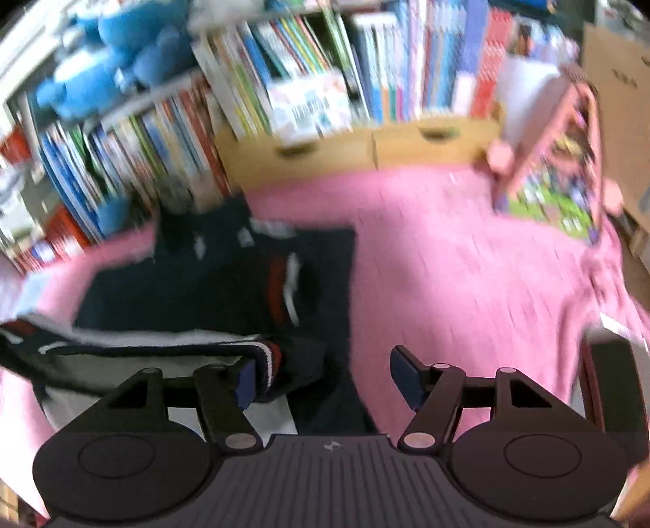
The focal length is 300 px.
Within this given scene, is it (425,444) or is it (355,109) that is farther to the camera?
(355,109)

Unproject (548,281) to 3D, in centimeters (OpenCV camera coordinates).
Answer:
(26.0, 0.6, 30.5)

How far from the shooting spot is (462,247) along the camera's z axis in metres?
0.361

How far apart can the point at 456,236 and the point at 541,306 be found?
0.465 ft

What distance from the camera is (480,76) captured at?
384 millimetres

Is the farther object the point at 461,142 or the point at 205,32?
the point at 461,142

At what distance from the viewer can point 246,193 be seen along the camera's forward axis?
0.509 metres

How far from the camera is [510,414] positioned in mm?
60

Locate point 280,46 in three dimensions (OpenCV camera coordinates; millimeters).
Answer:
(-80, -356, 375)

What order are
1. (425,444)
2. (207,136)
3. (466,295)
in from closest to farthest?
(425,444) → (466,295) → (207,136)

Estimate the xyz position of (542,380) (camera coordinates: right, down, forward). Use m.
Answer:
(0.205, 0.101, 0.237)

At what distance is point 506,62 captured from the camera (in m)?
0.340

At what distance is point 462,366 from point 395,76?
16.47 inches

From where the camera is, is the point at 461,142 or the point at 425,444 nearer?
the point at 425,444

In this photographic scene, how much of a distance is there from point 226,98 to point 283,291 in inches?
14.32

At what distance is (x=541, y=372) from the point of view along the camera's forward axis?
243 millimetres

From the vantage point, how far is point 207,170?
1.581 ft

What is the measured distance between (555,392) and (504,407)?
250 millimetres

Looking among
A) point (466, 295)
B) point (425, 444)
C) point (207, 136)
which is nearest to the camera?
point (425, 444)

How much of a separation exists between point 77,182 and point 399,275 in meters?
0.594

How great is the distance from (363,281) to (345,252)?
0.130 feet

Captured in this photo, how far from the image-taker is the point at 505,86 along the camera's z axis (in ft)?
1.199

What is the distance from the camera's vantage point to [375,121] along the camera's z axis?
452 millimetres
